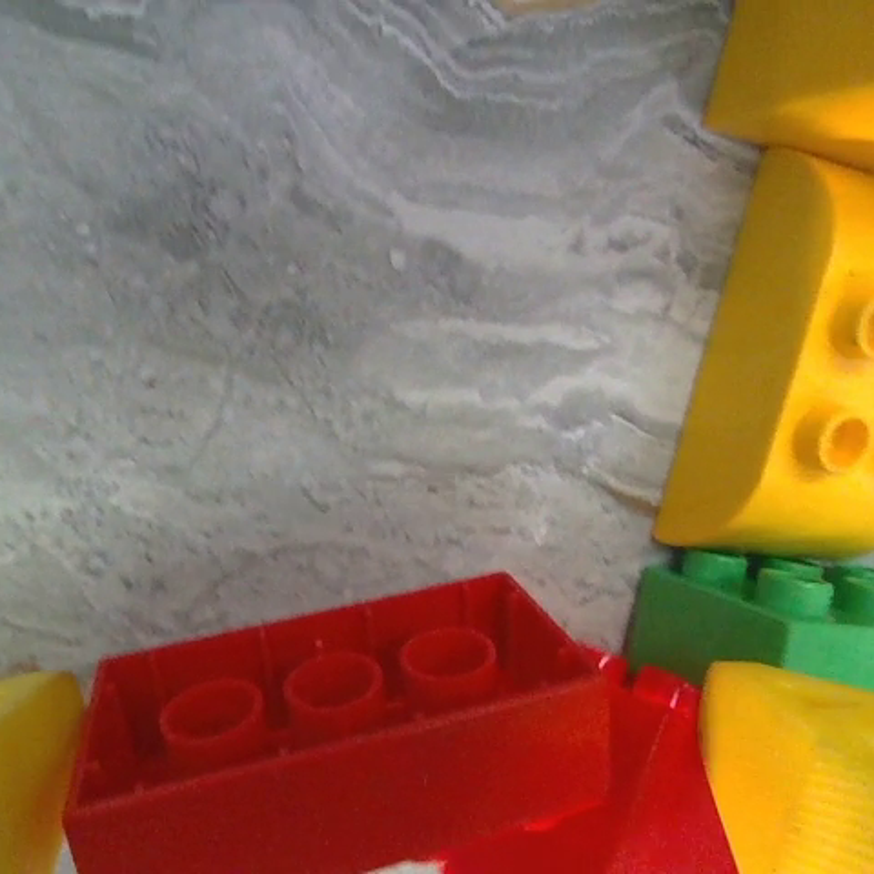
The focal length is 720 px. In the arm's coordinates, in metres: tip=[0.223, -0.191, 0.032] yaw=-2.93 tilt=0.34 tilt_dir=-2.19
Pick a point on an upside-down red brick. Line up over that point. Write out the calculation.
Upside-down red brick: at (332, 731)
Going straight down, the gripper lands at: (386, 706)
Offset right in the image ≈ -0.009 m
Offset up in the image ≈ 0.004 m
Image right, in the arm's axes = (cos(yaw), sin(yaw)) = (cos(-2.93), sin(-2.93)) = (-0.978, -0.210)
Image up, in the arm's axes = (-sin(yaw), cos(yaw)) = (0.210, -0.978)
Move = offset right · image right + offset up · image up = -0.009 · (-0.978, -0.210) + 0.004 · (0.210, -0.978) = (0.010, -0.002) m
Target = tip + move = (0.223, -0.191) + (0.010, -0.002) = (0.233, -0.193) m
Distance to move = √(0.010² + (-0.002)²) = 0.010 m
Lined up before moving (within 0.02 m)? 0.010 < 0.02, so yes
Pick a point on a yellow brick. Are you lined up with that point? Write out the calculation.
Yellow brick: at (814, 363)
Going straight down, the gripper lands at: (386, 706)
Offset right in the image ≈ 0.060 m
Offset up in the image ≈ 0.042 m
Image right, in the arm's axes = (cos(yaw), sin(yaw)) = (cos(-2.93), sin(-2.93)) = (-0.978, -0.210)
Image up, in the arm's axes = (-sin(yaw), cos(yaw)) = (0.210, -0.978)
Move = offset right · image right + offset up · image up = 0.060 · (-0.978, -0.210) + 0.042 · (0.210, -0.978) = (-0.050, -0.054) m
Target = tip + move = (0.223, -0.191) + (-0.050, -0.054) = (0.173, -0.245) m
Distance to move = √((-0.050)² + (-0.054)²) = 0.074 m
Lined up (within 0.02 m)? 0.074 ≥ 0.02, so no
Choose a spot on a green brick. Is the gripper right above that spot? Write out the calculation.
Green brick: at (787, 618)
Going straight down, the gripper lands at: (386, 706)
Offset right in the image ≈ 0.058 m
Offset up in the image ≈ 0.007 m
Image right, in the arm's axes = (cos(yaw), sin(yaw)) = (cos(-2.93), sin(-2.93)) = (-0.978, -0.210)
Image up, in the arm's axes = (-sin(yaw), cos(yaw)) = (0.210, -0.978)
Move = offset right · image right + offset up · image up = 0.058 · (-0.978, -0.210) + 0.007 · (0.210, -0.978) = (-0.055, -0.019) m
Target = tip + move = (0.223, -0.191) + (-0.055, -0.019) = (0.168, -0.210) m
Distance to move = √((-0.055)² + (-0.019)²) = 0.058 m
Lined up (within 0.02 m)? 0.058 ≥ 0.02, so no
